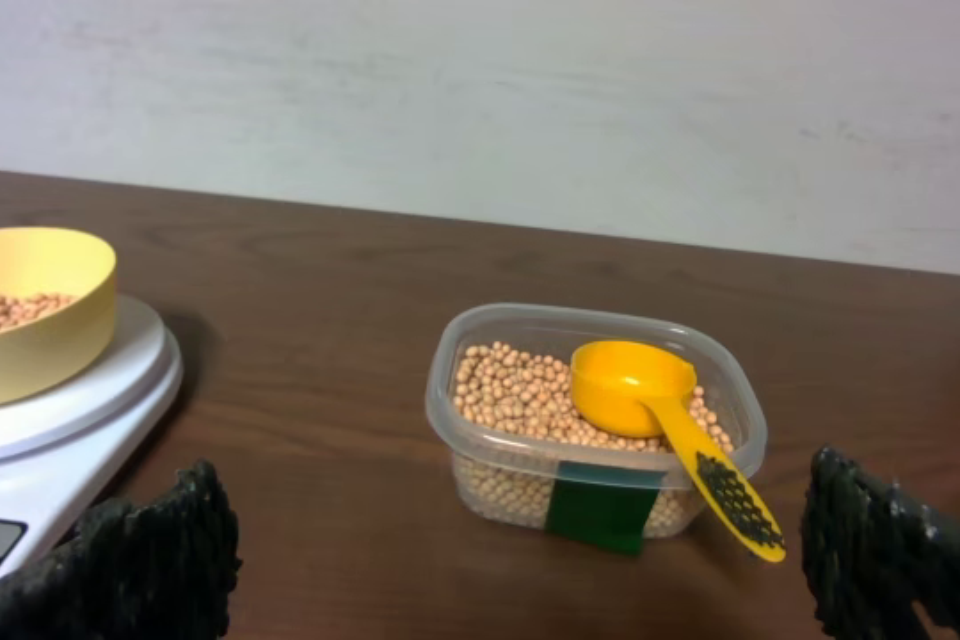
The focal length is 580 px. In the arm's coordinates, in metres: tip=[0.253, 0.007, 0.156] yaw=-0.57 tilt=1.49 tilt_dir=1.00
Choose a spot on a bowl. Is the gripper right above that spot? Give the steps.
Bowl: at (4, 365)
Going straight down, the gripper lands: below the image
Offset right in the image ≈ -0.217 m
Offset up in the image ≈ 0.141 m
Image right, in the arm's axes = (cos(yaw), sin(yaw)) = (cos(-0.57), sin(-0.57)) = (0.842, -0.540)
Image up, in the arm's axes = (-sin(yaw), cos(yaw)) = (0.540, 0.842)
Move = offset right × image right + offset up × image up = -0.217 × (0.842, -0.540) + 0.141 × (0.540, 0.842) = (-0.107, 0.236) m
Goal = tip + move = (0.253, 0.007) + (-0.107, 0.236) = (0.146, 0.243) m
Distance to move = √((-0.107)² + 0.236²) = 0.259 m
Lined up (within 0.02 m)? 0.259 ≥ 0.02, so no
